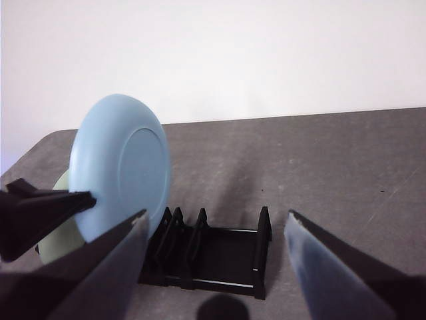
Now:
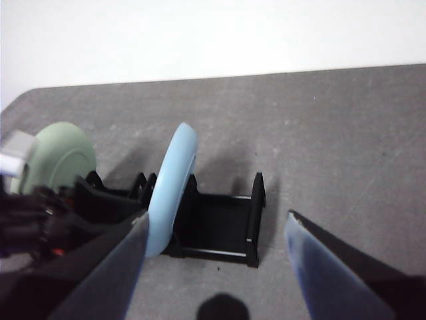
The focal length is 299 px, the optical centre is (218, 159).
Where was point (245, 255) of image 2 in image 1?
[253, 286]
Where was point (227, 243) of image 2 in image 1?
[235, 275]
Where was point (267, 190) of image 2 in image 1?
[273, 224]
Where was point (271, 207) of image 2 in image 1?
[277, 241]
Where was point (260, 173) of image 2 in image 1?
[266, 207]
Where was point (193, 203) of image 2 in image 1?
[203, 235]
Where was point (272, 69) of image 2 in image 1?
[277, 112]
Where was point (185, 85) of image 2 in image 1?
[197, 127]
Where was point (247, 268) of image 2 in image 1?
[254, 300]
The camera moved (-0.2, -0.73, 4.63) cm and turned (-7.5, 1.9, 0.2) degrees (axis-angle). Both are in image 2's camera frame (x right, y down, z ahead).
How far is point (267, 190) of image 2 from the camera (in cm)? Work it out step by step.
Match in image 1: (273, 224)
Lens distortion: small
With the camera's turn undone = (273, 224) rotated by (7.5, -1.9, -0.2) degrees = (262, 184)
Disparity in y = 184 - 190 = -6 px, too small to triangulate
Depth ≈ 52.8 cm
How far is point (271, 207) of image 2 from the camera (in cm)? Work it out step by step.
Match in image 1: (277, 241)
Lens distortion: small
With the camera's turn undone = (277, 241) rotated by (7.5, -1.9, -0.2) degrees = (266, 200)
Disparity in y = 200 - 207 = -7 px, too small to triangulate
Depth ≈ 50.2 cm
